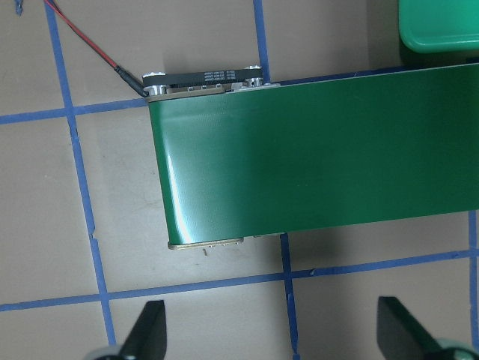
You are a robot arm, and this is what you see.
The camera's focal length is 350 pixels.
how far to strafe and how far to raise or lower to aim at the black connector at x=133, y=82
Use inches.
Left 5.6 inches, then up 5.7 inches
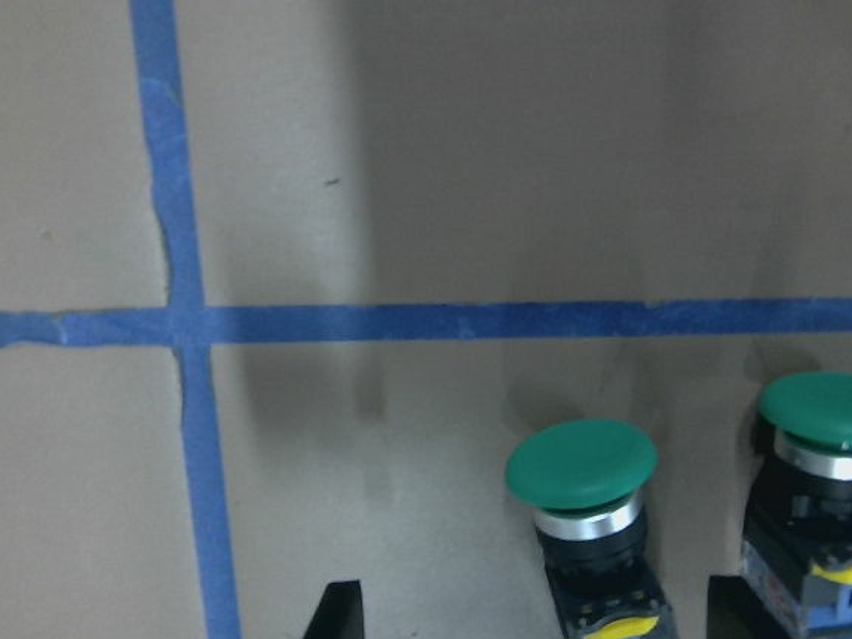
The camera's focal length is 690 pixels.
how far to strafe and how far to raise or lower to aim at the green-capped button at x=581, y=463
Use inches.
Right 0.5 inches, then up 1.2 inches
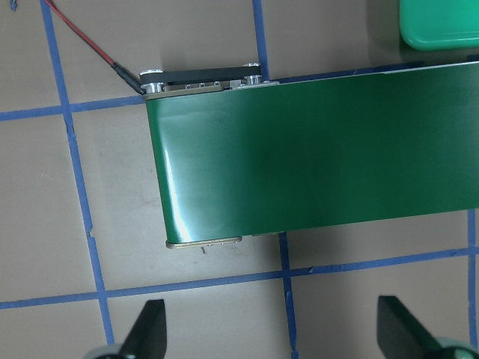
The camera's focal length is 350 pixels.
how far to strafe and how far to raise or lower to aim at the black connector at x=129, y=78
Use inches.
Left 5.7 inches, then up 5.8 inches
